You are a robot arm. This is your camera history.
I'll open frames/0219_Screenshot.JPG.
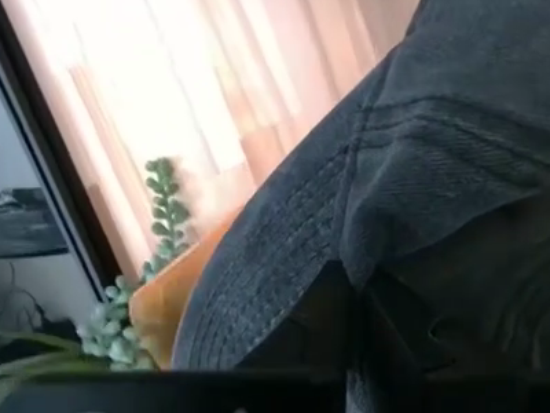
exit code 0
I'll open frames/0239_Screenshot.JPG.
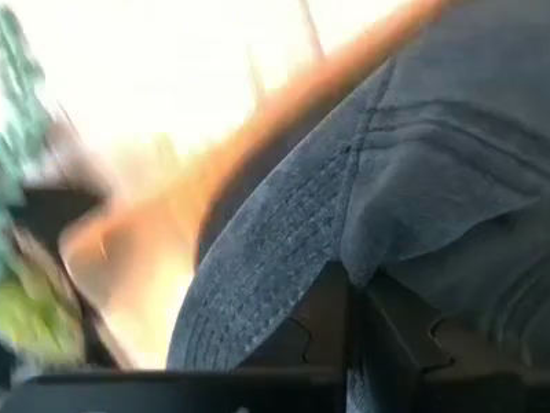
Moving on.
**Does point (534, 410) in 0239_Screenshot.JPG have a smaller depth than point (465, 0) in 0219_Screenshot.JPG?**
yes

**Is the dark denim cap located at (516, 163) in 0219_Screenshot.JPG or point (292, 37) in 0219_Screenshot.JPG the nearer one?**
dark denim cap located at (516, 163) in 0219_Screenshot.JPG

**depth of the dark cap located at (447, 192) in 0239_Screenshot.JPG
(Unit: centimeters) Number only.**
10.2

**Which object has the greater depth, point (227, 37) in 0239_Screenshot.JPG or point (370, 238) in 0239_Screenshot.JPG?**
point (227, 37) in 0239_Screenshot.JPG

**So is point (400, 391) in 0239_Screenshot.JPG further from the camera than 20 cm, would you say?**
no

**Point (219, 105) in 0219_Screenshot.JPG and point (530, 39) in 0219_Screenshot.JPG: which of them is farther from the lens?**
point (219, 105) in 0219_Screenshot.JPG

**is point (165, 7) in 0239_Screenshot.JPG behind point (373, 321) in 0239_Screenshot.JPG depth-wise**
yes

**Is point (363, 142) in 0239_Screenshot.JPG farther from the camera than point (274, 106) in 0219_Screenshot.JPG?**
no

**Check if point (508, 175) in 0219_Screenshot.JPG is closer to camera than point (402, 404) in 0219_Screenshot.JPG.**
no

